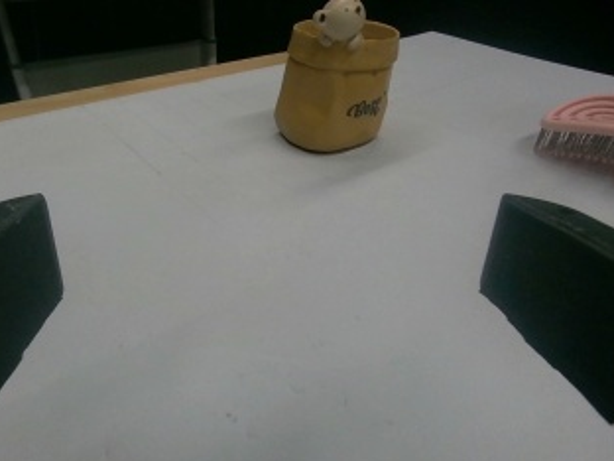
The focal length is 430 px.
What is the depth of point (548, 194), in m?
0.280
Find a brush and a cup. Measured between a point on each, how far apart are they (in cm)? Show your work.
Brush: pixel (605, 132), depth ≈ 28.9 cm
Cup: pixel (335, 89), depth ≈ 28.6 cm
Offset across the image ≈ 18.7 cm
Depth offset = 28.9 - 28.6 = 0.3 cm
Straight-line distance = sqrt(offset across the image^2 + depth offset^2) = sqrt(18.7^2 + 0.3^2) = 18.7 cm
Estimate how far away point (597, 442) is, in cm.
14.8
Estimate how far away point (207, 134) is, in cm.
34.0
